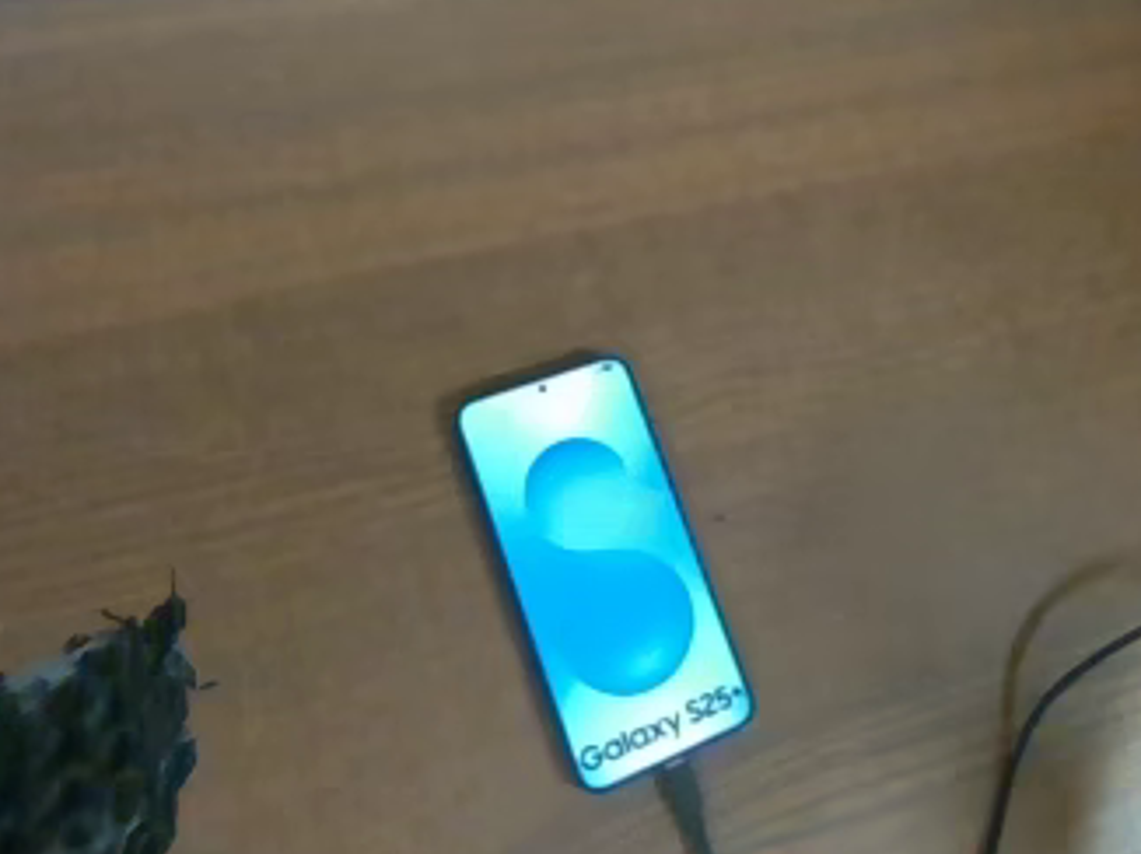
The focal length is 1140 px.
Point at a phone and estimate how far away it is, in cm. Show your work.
Pixel: (628, 628)
Endpoints: (535, 378), (671, 756)
Size in pixels = √((671 - 535)² + (756 - 378)²) = 402 px
Actual size ≈ 15.7 cm
Distance = focal length · actual size / size in pixels = 1140 · 15.7 / 402 = 44.5 cm
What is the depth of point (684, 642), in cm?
45.1
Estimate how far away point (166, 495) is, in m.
0.416
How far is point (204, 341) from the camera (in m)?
0.437
